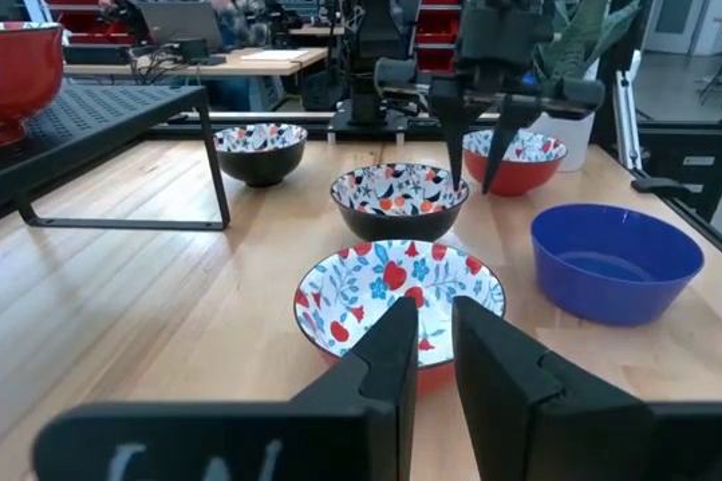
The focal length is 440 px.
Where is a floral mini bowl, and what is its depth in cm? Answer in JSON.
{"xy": [398, 200], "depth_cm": 44.2}
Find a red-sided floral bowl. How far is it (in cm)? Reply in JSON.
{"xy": [14, 52], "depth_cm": 20.7}
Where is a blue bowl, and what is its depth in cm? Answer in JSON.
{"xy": [618, 261], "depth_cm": 37.5}
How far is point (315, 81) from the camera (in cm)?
223.5
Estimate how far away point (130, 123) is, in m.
0.29
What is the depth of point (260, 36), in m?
2.32
